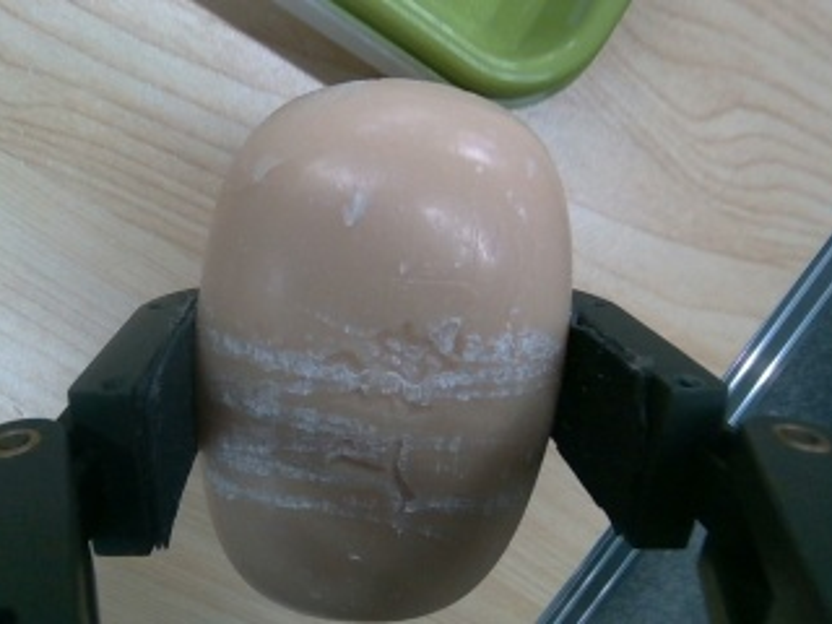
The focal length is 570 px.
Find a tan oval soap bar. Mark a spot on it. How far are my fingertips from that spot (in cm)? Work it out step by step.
Where the fingertips would meet: pixel (383, 355), depth ≈ 11.2 cm
Tan oval soap bar: pixel (383, 292), depth ≈ 6.7 cm
Ahead = object depth - fingertip depth = 6.7 - 11.2 = -4.5 cm
Right of the fingertips ≈ -0.4 cm
Down from the fingertips ≈ -1.1 cm
Total distance = √(ahead² + right² + down²) = √((-4.5)² + (-0.4)² + (-1.1)²) = 4.6 cm
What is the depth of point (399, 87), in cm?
7.1
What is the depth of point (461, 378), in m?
0.070
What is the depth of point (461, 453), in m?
0.073
